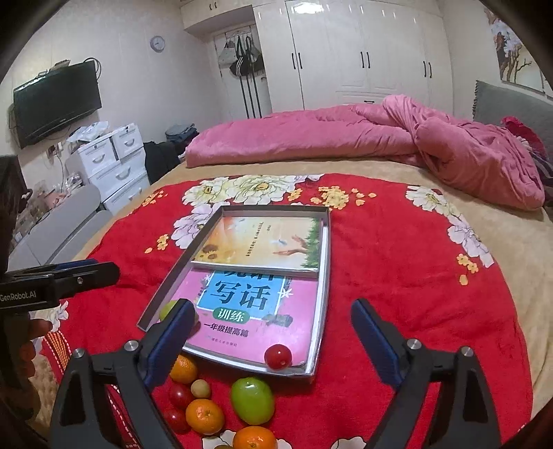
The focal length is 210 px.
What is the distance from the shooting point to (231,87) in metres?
2.67

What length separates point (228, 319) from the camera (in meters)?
0.26

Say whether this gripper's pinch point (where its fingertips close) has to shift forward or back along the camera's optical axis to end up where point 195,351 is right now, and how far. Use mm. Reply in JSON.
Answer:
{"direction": "forward", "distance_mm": 68}

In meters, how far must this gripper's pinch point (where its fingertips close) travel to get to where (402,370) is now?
0.09

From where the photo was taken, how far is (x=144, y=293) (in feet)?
1.07

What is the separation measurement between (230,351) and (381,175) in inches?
22.74

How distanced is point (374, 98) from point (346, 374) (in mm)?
2746

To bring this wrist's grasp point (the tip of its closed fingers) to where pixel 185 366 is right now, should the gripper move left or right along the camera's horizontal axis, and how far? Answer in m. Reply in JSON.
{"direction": "left", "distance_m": 0.099}

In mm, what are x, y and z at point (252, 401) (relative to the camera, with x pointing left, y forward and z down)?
(20, 157, 150)

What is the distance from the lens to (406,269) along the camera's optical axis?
267 millimetres

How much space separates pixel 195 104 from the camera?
91.32 inches

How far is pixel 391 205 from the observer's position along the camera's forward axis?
0.38 meters

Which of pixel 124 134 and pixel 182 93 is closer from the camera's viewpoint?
pixel 124 134

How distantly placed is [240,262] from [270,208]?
0.482 ft

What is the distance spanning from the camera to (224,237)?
386 mm

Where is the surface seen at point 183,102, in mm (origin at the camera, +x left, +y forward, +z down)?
(1160, 2099, -1787)

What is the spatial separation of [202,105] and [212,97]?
33.8 centimetres

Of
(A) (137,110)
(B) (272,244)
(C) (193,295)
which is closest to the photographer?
(C) (193,295)

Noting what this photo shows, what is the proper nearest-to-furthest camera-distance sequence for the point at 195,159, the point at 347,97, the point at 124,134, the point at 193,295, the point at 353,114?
the point at 193,295 < the point at 195,159 < the point at 353,114 < the point at 124,134 < the point at 347,97

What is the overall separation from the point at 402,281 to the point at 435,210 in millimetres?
217

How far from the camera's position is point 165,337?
7.6cm

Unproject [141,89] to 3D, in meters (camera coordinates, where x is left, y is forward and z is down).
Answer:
(1.371, 1.436, -1.566)

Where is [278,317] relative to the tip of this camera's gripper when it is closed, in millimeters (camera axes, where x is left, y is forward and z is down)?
(-5, 124, 58)

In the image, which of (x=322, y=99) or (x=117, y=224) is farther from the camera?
(x=322, y=99)

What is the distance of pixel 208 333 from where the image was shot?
0.798ft

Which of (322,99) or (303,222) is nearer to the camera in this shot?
(303,222)

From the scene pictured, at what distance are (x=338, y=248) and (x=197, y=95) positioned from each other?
10.144 feet
